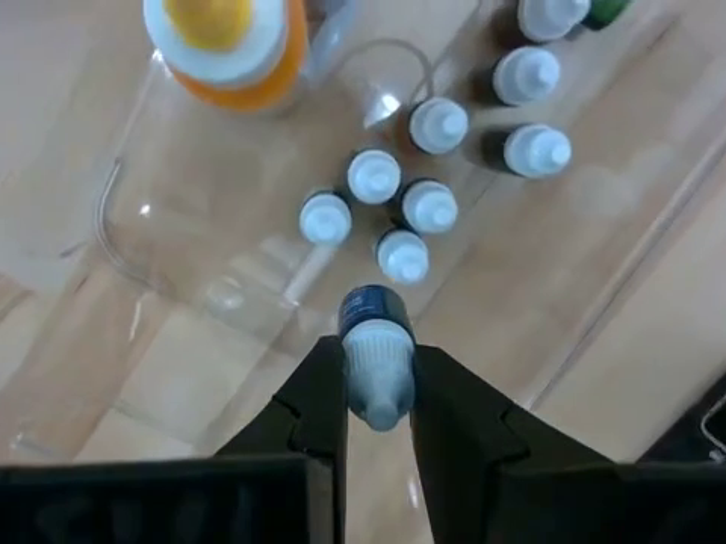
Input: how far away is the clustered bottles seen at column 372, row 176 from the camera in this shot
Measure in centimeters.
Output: 16.1 centimeters.
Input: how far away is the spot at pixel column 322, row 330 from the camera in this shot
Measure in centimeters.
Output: 21.7 centimeters.
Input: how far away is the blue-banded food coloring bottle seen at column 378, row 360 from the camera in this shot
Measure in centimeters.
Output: 9.7 centimeters.
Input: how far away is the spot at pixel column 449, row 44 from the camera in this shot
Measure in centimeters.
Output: 18.7 centimeters.
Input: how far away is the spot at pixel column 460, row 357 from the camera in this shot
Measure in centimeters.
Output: 22.7 centimeters.
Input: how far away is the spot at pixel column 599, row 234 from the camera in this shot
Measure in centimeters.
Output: 21.5 centimeters.
